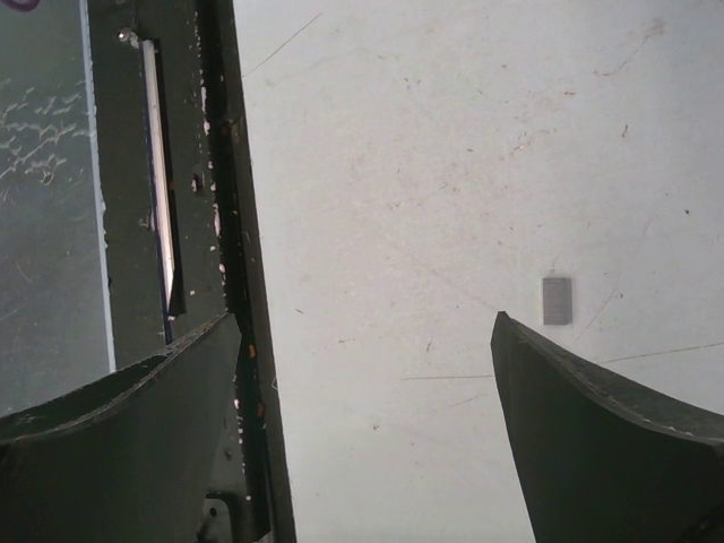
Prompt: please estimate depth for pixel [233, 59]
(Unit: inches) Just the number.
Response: 14.9

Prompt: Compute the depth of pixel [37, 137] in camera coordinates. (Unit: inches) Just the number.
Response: 18.2

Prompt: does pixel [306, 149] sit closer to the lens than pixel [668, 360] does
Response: No.

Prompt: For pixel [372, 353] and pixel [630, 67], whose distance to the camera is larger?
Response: pixel [372, 353]

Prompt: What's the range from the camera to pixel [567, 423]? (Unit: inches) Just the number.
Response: 3.7

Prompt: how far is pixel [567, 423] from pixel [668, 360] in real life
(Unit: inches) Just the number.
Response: 7.8

